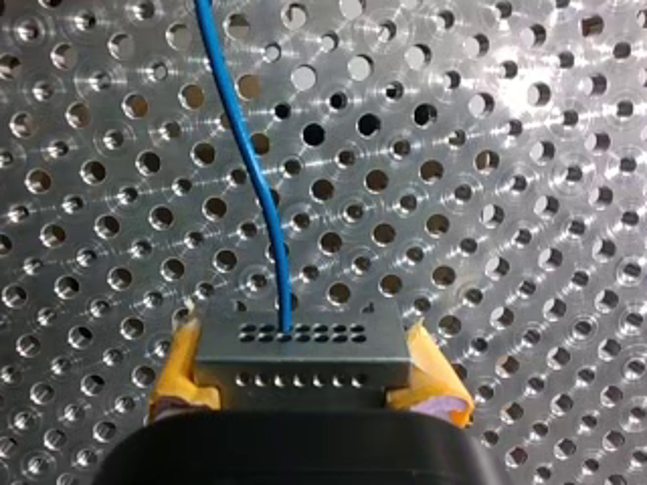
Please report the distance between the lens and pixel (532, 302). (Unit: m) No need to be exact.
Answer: 0.24m
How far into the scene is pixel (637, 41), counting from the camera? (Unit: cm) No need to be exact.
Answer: 22cm
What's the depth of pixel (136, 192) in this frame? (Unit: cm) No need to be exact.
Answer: 22cm
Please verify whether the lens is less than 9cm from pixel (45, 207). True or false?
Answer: false
